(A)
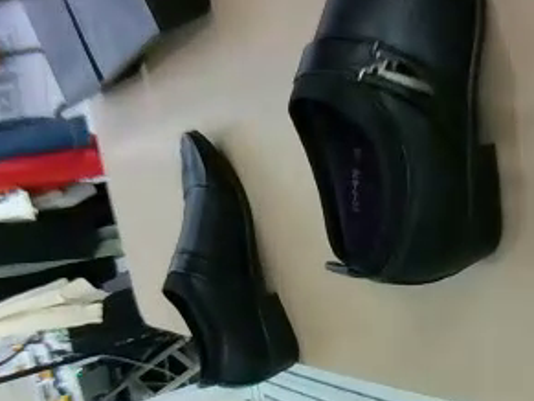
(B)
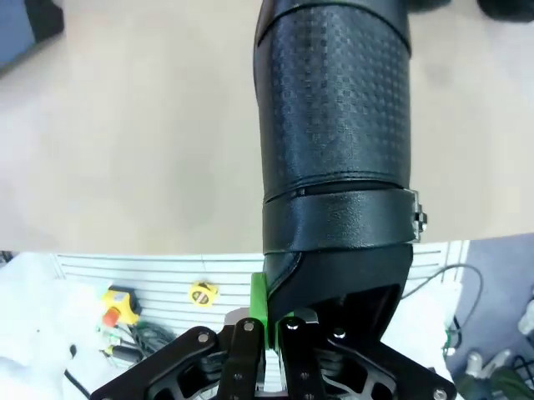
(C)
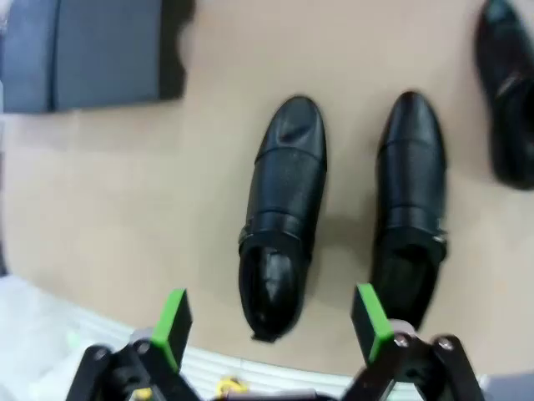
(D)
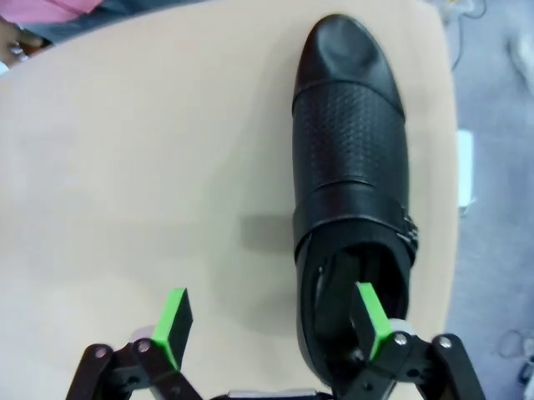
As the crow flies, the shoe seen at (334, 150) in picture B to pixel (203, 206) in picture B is 315 millimeters.
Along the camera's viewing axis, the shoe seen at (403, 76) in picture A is 347 millimeters out.
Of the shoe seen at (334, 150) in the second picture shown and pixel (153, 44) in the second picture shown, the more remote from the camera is pixel (153, 44) in the second picture shown.
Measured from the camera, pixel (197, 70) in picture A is 728 millimeters away.
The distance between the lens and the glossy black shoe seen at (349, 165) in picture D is 169 millimeters.
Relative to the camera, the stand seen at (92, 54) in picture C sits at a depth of 339 millimeters.
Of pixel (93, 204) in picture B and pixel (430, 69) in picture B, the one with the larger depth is pixel (93, 204) in picture B.
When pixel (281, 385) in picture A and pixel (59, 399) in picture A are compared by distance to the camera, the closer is pixel (281, 385) in picture A.
